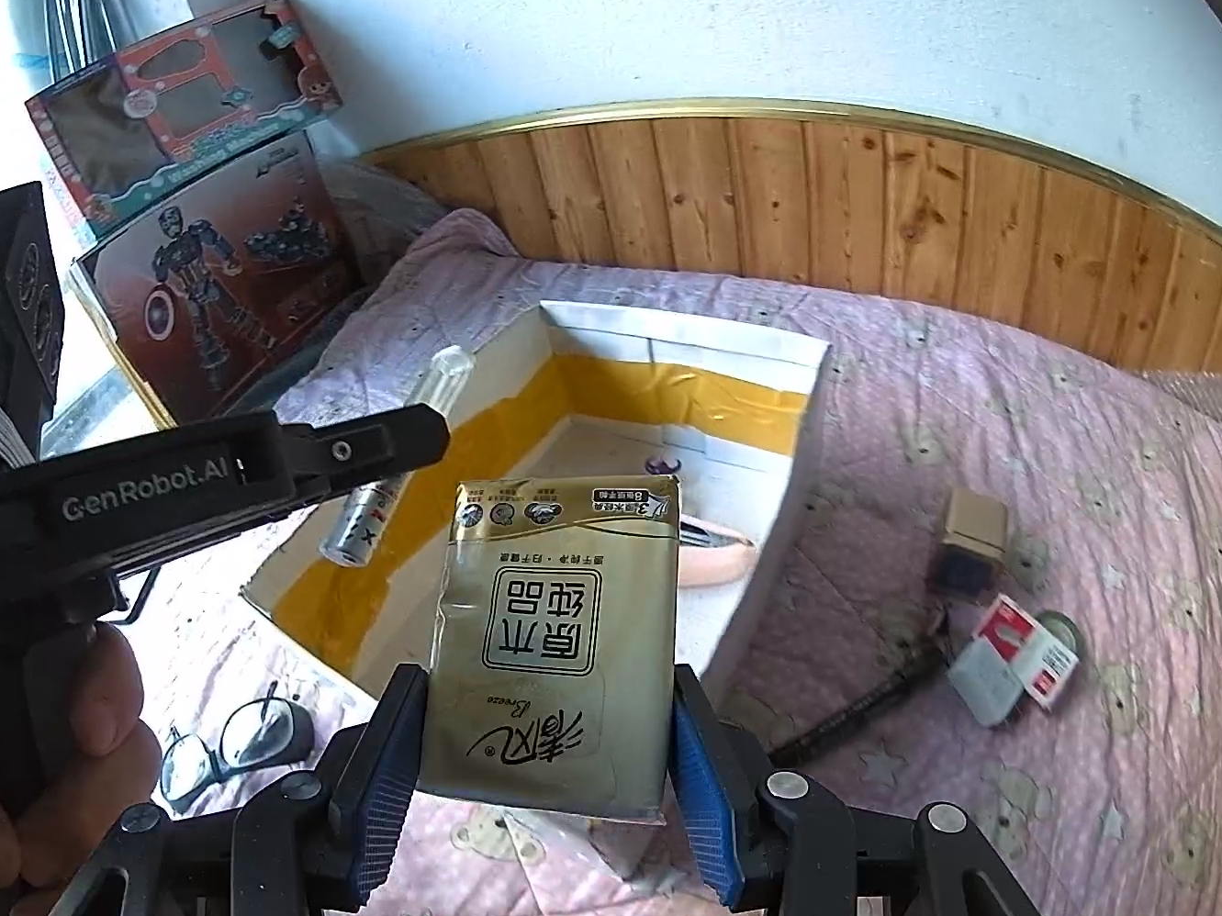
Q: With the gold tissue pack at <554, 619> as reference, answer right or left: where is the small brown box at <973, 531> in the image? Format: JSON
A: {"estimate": "right"}
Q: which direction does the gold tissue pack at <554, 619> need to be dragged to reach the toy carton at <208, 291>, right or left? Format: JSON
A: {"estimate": "left"}
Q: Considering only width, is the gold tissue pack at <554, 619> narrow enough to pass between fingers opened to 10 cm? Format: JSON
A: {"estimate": true}
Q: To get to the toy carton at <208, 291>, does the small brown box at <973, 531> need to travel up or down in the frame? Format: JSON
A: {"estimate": "up"}
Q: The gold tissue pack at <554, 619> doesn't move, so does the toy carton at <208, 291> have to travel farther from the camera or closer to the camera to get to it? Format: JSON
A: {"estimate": "closer"}
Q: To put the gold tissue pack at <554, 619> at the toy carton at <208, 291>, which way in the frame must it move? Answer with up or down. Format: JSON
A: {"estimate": "up"}
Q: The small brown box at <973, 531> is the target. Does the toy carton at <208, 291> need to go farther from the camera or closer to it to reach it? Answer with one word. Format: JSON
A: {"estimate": "closer"}
